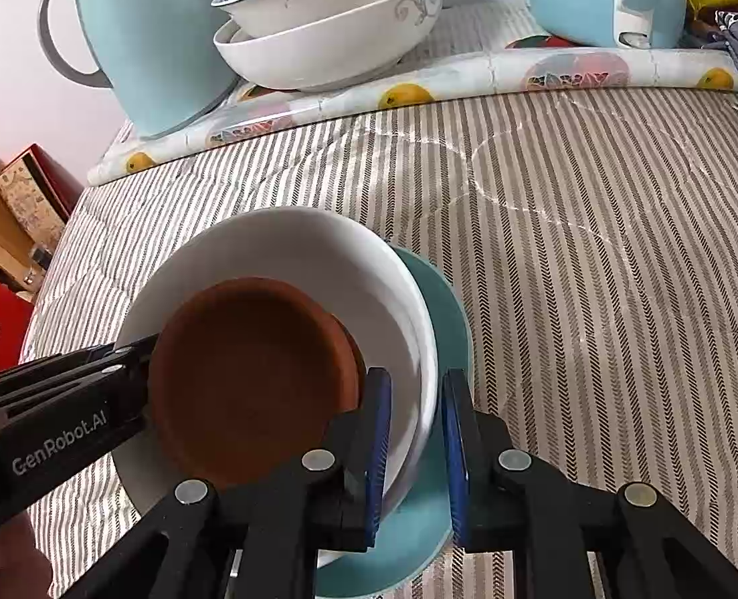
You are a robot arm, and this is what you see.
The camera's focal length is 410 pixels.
[request] What's the camera depth reading for pixel (330,7)?
[reply] Pixel (330,7) appears at a camera distance of 22.6 cm.
[request] What's the camera depth reading for pixel (540,316)?
[reply] Pixel (540,316) appears at a camera distance of 17.8 cm.
[request] What's the camera depth reading for pixel (494,509)?
[reply] Pixel (494,509) appears at a camera distance of 6.8 cm.
